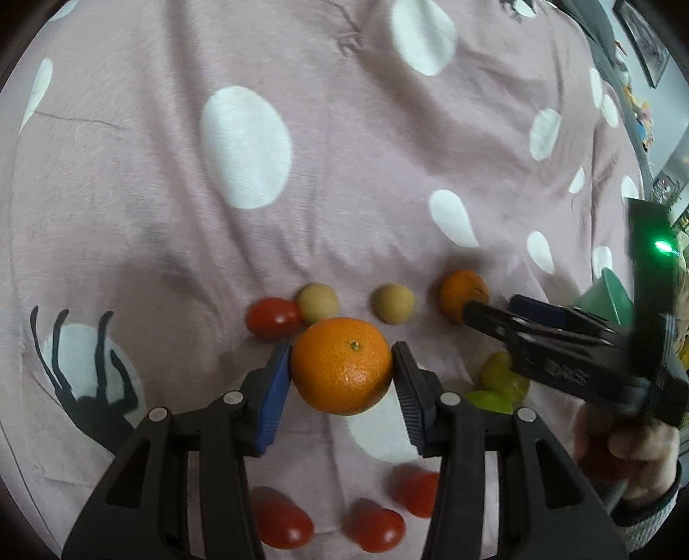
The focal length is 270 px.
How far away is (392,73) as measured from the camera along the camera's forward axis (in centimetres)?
14.7

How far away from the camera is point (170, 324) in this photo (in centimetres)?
10.1

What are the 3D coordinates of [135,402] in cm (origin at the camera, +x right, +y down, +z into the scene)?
(-8.1, 4.7, 7.0)

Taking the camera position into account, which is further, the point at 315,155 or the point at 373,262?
the point at 373,262

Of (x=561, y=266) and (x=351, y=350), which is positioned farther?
(x=561, y=266)

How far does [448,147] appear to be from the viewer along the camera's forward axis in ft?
0.664

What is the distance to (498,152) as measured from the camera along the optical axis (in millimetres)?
217

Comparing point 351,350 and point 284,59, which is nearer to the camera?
point 351,350

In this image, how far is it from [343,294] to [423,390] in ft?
0.355

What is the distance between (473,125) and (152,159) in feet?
0.809

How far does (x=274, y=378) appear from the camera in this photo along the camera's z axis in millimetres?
86

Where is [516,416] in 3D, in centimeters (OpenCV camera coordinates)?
(5.3, 4.1, 6.1)

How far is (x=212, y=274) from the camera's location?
130 millimetres

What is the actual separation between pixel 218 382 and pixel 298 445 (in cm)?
5.7

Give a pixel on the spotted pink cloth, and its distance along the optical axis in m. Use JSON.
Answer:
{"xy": [171, 242], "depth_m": 0.110}

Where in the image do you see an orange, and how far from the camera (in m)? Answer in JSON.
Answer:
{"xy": [342, 367], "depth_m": 0.094}

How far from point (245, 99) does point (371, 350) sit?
0.148 m

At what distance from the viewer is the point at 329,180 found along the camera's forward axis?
166 mm

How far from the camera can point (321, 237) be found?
163 mm
